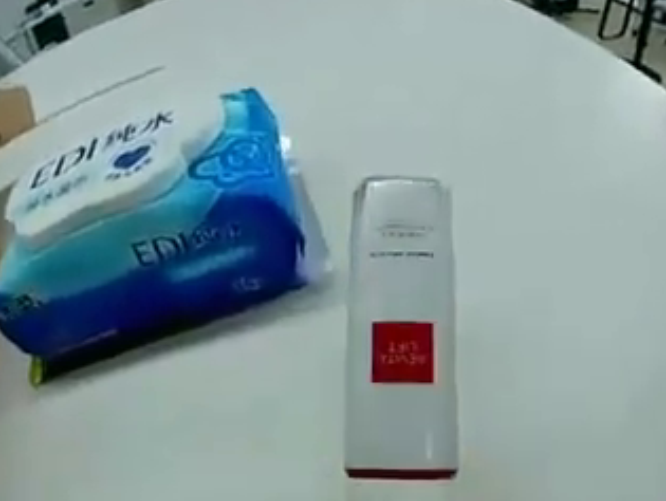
Of the pair pixel (244, 335) and pixel (516, 373), the one farther out is pixel (244, 335).
Pixel (417, 430) lies at a distance from pixel (267, 409) of about 8.4 cm.
The range from the camera to pixel (426, 459) is 8.4 cm.
The z-distance from the camera to pixel (267, 409) is 15.6 cm.
The camera is separated from pixel (519, 151) by 24.9 cm.
Between pixel (449, 13) and pixel (417, 430), the nearer to the camera turns out to be pixel (417, 430).
Pixel (519, 151) and pixel (244, 335) sit about 18.9 cm from each other.
